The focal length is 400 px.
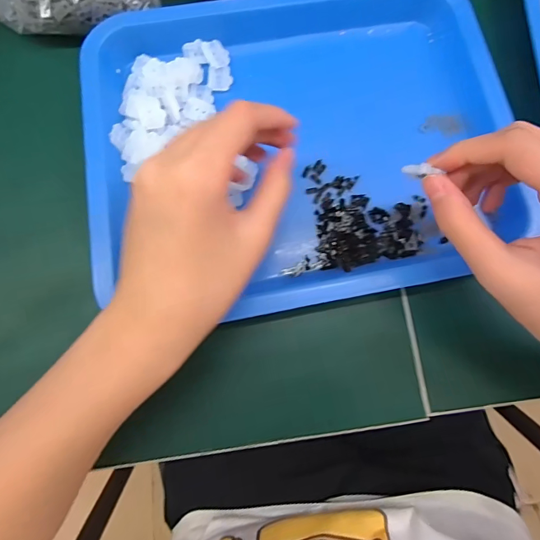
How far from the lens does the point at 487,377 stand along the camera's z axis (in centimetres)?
25.8

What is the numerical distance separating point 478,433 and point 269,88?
0.45m

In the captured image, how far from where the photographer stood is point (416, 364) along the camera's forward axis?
0.26 m

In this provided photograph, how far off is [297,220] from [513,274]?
0.448 ft

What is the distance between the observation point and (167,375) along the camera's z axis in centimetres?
20.1

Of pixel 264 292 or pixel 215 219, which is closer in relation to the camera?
pixel 215 219

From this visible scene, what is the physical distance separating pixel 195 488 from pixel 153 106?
41.6 centimetres

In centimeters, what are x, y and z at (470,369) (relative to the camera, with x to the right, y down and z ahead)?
(12.9, 6.1, 26.3)

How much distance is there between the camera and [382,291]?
0.27 metres

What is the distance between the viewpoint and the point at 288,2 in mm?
279

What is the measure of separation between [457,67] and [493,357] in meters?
0.20

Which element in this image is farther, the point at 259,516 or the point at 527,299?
the point at 259,516

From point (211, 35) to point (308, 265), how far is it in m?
0.19

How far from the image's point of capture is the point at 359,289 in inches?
10.56

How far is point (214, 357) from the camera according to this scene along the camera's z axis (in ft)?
0.90

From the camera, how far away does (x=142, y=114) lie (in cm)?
26.1

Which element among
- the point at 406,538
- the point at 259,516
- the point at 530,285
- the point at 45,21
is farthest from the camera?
the point at 259,516

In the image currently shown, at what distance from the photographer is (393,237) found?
0.27 m

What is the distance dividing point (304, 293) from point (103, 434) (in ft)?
0.45

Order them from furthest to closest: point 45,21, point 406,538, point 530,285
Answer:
1. point 406,538
2. point 45,21
3. point 530,285

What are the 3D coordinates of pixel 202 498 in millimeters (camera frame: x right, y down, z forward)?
(-72, 240, 482)

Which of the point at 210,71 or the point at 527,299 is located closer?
the point at 527,299

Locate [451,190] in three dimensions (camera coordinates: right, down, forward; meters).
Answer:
(0.088, -0.040, 0.186)
